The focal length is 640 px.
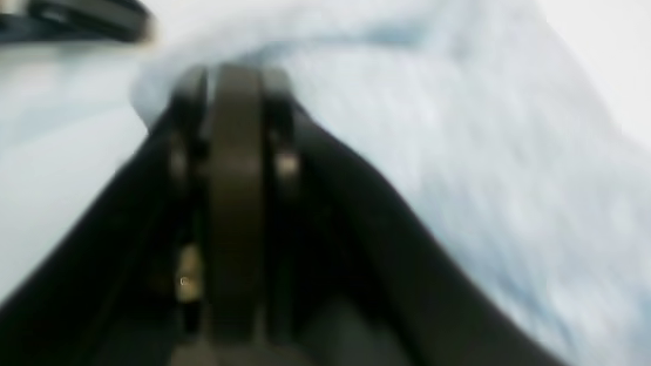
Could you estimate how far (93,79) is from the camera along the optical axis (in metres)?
0.27

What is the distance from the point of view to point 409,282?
2.86 inches

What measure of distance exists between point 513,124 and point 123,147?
0.494 ft

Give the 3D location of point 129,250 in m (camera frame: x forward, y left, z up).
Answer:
(0.075, 0.023, -0.008)

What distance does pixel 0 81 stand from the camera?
0.28m

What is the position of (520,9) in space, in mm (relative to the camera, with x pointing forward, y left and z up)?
(245, -71, 64)

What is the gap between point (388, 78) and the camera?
24.3 centimetres

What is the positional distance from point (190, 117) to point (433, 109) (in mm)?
151

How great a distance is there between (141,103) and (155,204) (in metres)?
0.19

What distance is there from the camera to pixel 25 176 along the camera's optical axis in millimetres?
263

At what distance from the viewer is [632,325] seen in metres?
0.20

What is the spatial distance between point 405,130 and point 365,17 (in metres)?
0.05

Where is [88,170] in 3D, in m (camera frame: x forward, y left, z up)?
(0.258, 0.099, 0.005)

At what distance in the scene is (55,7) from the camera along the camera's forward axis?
0.780 ft

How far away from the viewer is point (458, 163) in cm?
23.1

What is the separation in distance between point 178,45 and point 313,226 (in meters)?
0.20

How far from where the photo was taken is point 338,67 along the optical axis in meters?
0.25
